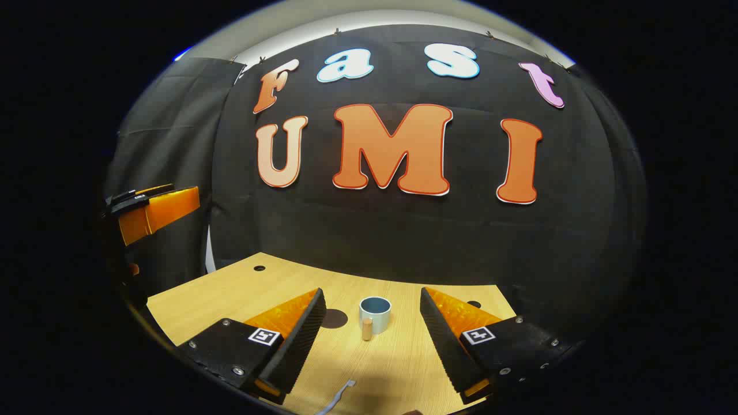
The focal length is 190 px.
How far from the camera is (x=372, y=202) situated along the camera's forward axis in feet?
1.874

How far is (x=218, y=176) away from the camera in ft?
2.037

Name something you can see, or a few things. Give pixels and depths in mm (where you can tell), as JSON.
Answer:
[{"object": "dark round coaster", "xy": [335, 318], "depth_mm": 422}, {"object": "wooden desktop", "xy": [398, 363]}, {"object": "wooden handle", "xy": [366, 329], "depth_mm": 312}]

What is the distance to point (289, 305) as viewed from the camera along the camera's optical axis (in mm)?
107

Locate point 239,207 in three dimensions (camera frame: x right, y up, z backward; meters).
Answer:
(-0.616, 0.029, -0.713)

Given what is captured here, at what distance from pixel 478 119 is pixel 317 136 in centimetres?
51.7

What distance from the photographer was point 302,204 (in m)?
0.656

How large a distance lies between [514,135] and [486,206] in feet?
0.902

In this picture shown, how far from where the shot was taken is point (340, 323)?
1.313ft

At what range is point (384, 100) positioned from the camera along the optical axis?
469 millimetres

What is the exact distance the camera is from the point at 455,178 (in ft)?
1.565

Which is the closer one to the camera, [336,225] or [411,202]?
[411,202]

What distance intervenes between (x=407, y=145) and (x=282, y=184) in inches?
19.13

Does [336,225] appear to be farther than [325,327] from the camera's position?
Yes

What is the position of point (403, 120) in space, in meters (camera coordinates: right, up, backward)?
(0.097, 0.301, -0.468)

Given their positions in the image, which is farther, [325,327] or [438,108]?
[438,108]

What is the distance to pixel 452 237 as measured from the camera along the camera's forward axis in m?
0.534

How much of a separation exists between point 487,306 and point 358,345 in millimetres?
399
